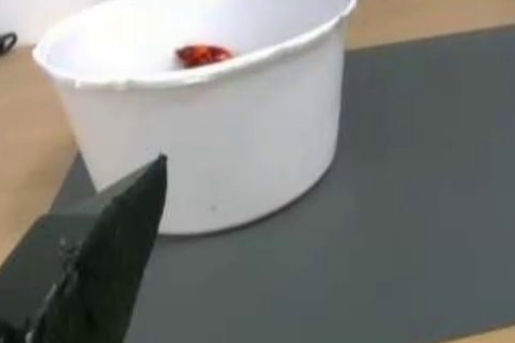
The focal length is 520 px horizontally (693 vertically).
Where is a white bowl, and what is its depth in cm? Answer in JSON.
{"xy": [245, 127], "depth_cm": 30.9}
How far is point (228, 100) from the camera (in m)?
0.295
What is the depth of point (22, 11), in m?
0.752
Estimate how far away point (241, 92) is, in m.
0.297
